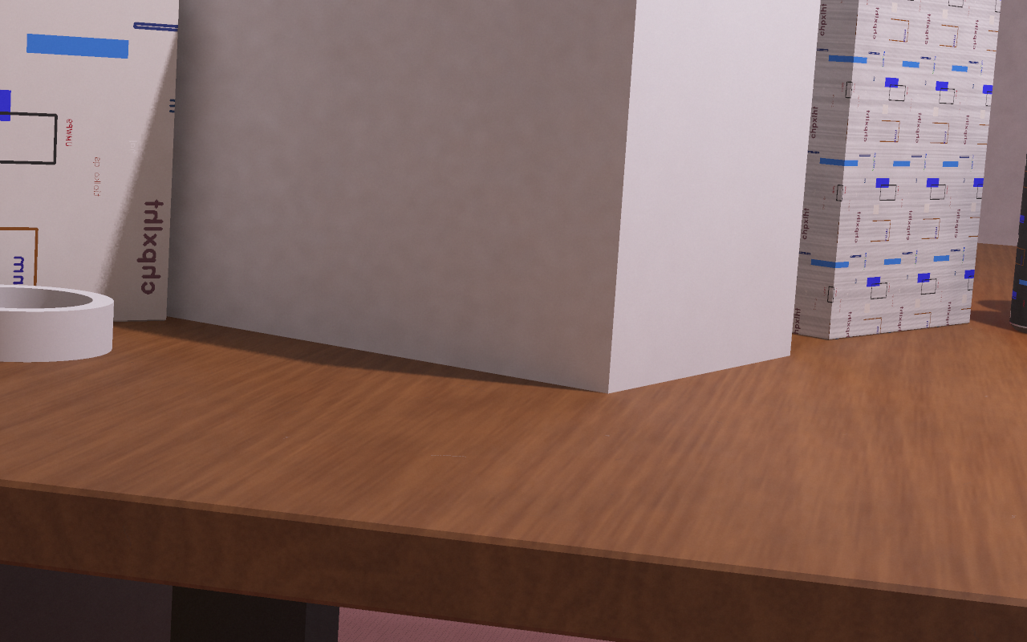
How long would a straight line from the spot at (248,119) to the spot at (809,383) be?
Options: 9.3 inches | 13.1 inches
13.1 inches
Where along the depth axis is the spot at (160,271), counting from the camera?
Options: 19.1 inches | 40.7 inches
40.7 inches
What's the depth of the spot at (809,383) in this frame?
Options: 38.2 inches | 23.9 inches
38.2 inches
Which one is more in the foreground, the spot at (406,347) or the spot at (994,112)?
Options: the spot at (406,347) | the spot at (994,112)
the spot at (406,347)
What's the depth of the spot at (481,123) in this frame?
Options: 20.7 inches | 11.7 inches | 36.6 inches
36.6 inches
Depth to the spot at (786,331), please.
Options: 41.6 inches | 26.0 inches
41.6 inches
